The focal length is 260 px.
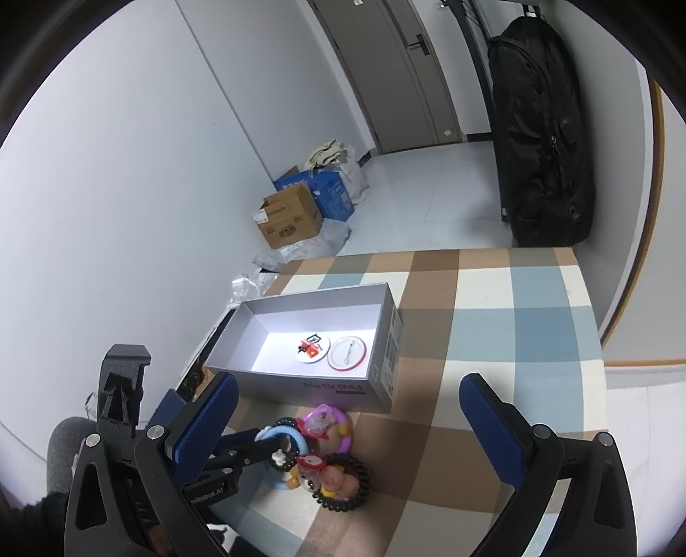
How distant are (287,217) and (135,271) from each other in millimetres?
696

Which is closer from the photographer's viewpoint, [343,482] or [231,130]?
[343,482]

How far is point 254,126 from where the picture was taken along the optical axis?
115.0 cm

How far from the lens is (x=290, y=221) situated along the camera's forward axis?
1.139 metres

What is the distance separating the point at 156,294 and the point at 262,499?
3.112ft

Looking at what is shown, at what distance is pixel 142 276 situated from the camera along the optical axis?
77.0 centimetres

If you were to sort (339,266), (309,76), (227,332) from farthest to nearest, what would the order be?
(309,76), (339,266), (227,332)

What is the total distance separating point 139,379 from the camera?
0.346 ft

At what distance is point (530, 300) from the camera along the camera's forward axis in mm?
221

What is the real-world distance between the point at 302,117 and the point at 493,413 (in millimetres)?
1932

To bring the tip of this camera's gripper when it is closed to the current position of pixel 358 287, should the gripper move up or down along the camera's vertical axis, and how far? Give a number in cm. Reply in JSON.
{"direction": "up", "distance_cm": 4.6}

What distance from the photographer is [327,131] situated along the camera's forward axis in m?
1.723

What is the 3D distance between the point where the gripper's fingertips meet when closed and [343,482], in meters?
0.103

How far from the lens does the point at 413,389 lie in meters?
0.213

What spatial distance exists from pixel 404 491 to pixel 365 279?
257mm

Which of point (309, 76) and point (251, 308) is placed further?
point (309, 76)

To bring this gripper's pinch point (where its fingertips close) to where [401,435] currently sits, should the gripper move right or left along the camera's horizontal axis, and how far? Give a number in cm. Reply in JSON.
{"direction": "right", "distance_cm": 4.0}

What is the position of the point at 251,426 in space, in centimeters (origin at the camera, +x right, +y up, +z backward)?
(-10.3, -13.4, -24.1)

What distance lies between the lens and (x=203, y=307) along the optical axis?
101.2 centimetres

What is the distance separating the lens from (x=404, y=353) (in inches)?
9.60

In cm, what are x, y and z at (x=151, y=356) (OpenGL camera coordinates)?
(-76.9, -22.8, -80.1)

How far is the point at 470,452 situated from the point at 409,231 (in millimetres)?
1110

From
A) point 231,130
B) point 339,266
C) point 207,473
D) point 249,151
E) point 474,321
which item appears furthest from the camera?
point 249,151

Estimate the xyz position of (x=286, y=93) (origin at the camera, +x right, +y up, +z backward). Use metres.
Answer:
(-0.413, 1.345, -1.316)

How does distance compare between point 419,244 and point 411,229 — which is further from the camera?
point 411,229

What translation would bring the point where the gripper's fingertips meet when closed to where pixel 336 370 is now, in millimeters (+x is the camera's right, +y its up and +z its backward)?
(-14, -36, -127)

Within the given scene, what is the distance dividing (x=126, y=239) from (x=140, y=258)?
95 millimetres
